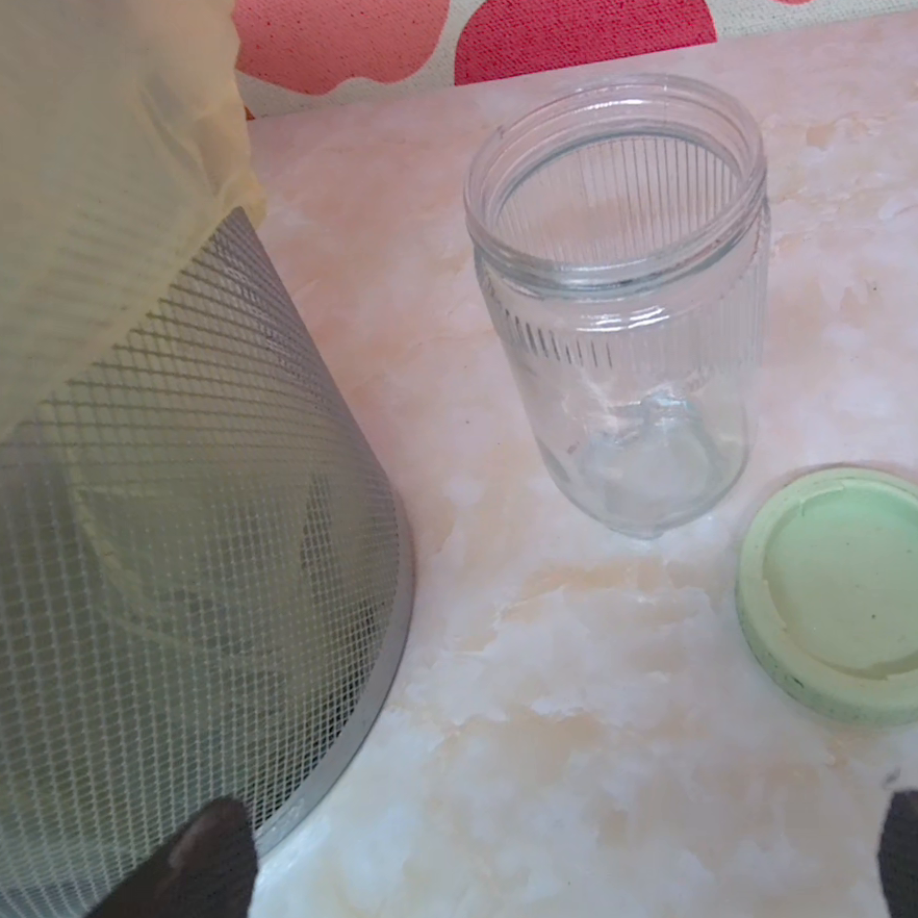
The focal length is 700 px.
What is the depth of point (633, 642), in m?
0.246
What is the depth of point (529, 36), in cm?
48.9
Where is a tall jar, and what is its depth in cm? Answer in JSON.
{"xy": [632, 311], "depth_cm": 17.1}
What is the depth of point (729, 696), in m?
0.230
